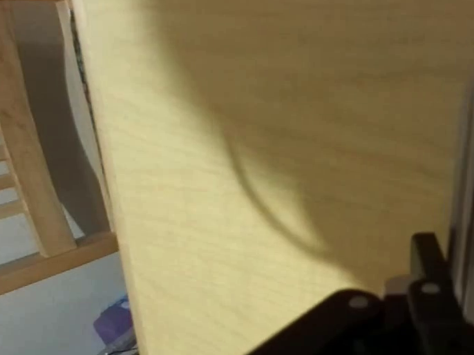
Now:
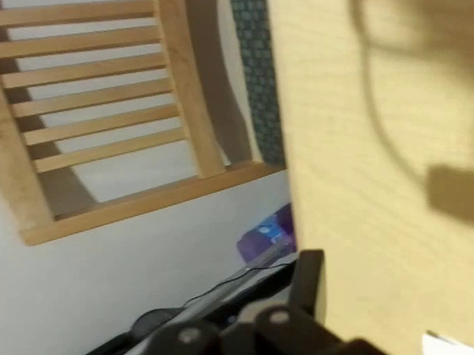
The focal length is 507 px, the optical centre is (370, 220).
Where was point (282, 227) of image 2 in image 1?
hidden
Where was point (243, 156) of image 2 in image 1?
[99, 226]
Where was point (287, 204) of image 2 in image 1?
hidden
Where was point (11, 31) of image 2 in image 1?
out of view
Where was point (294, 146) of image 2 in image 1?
[131, 260]
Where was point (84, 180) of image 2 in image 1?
out of view
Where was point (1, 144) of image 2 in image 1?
out of view
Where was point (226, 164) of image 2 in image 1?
[78, 236]
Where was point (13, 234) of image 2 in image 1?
out of view
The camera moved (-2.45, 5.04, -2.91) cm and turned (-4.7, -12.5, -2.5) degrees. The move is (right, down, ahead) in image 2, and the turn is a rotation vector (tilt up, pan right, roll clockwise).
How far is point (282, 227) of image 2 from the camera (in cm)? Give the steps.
In image 1: hidden, so can't triangulate
Estimated depth ~ 125.0 cm
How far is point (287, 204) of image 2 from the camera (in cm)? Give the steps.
In image 1: hidden, so can't triangulate
Estimated depth ~ 132.1 cm
